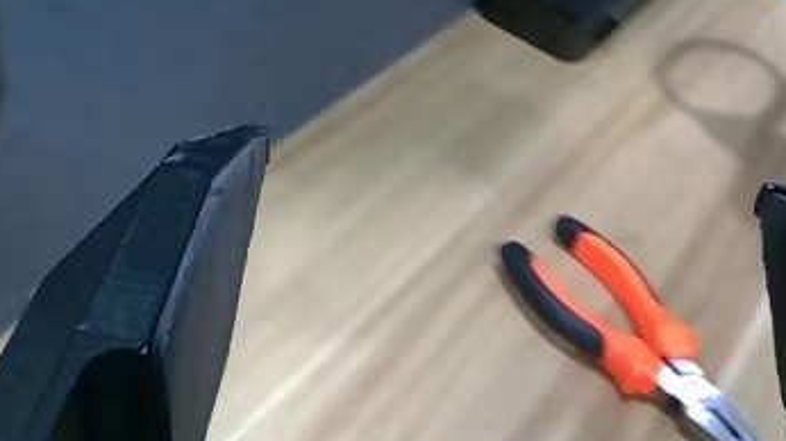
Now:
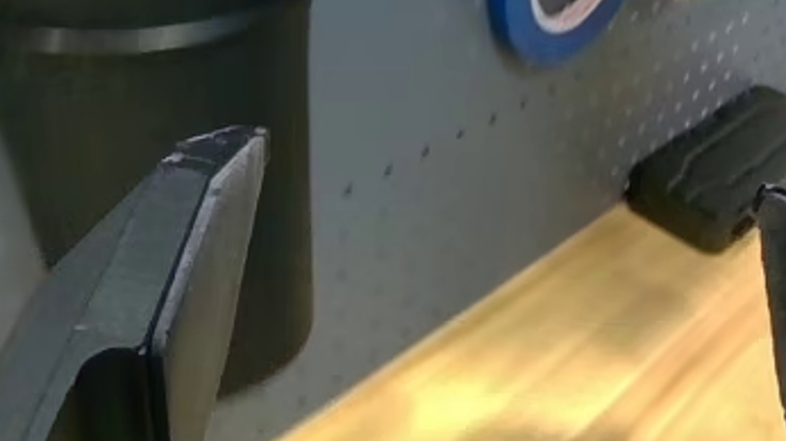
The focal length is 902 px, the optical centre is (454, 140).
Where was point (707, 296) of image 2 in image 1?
[568, 106]
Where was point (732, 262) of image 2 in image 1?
[595, 71]
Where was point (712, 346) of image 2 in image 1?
[574, 158]
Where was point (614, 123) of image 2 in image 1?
out of view
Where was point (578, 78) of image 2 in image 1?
out of view
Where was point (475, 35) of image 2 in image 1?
out of view
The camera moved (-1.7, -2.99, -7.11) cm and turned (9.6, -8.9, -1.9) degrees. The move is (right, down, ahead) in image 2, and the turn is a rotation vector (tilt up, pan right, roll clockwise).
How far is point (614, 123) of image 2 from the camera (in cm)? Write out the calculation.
In image 1: out of view, so can't triangulate
Estimated depth ≈ 57.0 cm
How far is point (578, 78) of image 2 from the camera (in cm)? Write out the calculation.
In image 1: out of view, so can't triangulate
Estimated depth ≈ 51.0 cm
